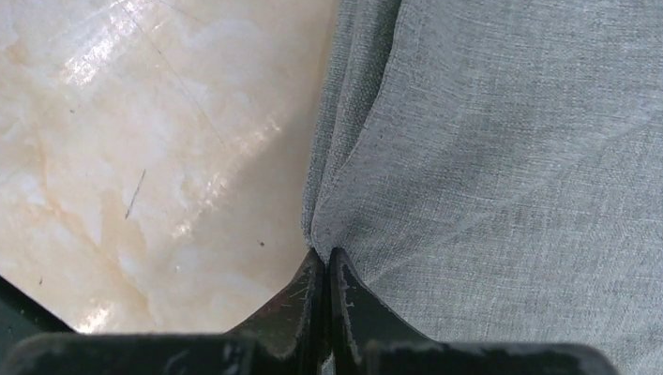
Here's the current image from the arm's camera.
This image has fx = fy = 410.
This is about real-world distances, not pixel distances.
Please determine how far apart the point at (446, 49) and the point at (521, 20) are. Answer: ~2.8 centimeters
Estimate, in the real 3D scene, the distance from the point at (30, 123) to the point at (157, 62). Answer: About 4.9 centimeters.
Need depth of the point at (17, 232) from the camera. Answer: About 14.9 centimeters from the camera.
